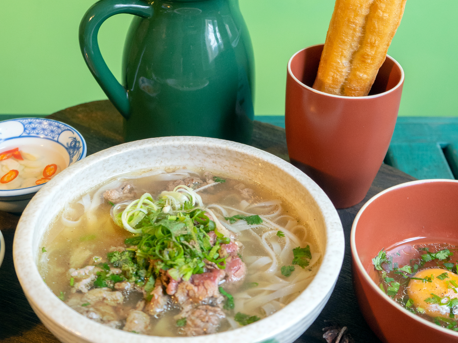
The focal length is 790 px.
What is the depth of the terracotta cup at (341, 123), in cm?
58.9
